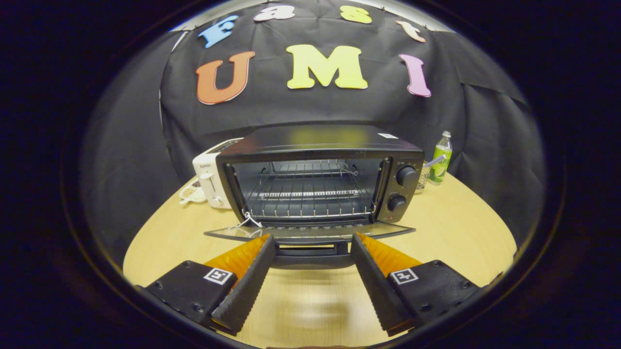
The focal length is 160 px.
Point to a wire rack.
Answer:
(305, 203)

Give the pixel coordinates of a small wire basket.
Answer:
(423, 177)

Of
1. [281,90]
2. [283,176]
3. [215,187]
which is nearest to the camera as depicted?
[215,187]

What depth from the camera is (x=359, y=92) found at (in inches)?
20.94

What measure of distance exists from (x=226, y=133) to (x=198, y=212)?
393mm

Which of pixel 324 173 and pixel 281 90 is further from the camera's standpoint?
pixel 281 90

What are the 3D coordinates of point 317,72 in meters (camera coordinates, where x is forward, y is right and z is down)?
(0.498, 0.010, -0.499)

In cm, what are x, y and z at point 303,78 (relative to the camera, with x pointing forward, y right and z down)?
(50.2, -4.2, -46.5)

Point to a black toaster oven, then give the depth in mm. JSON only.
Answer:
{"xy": [320, 145], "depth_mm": 207}

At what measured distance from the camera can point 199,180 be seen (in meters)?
0.31

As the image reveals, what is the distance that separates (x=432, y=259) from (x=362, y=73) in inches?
29.56

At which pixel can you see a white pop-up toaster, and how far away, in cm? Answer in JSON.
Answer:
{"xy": [209, 180], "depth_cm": 30.1}

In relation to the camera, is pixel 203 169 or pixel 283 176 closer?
pixel 203 169

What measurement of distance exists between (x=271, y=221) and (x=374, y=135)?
0.26m

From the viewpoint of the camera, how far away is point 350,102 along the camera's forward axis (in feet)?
1.80

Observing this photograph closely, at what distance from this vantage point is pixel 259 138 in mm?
268

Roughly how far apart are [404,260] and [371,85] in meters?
0.70

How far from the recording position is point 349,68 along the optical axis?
1.619 ft

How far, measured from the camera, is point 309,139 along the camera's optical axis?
24.2 cm

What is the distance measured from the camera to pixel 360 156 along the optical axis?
19.9cm

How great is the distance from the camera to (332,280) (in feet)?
0.62

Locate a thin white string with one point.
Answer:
[248, 218]

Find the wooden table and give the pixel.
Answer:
(451, 228)
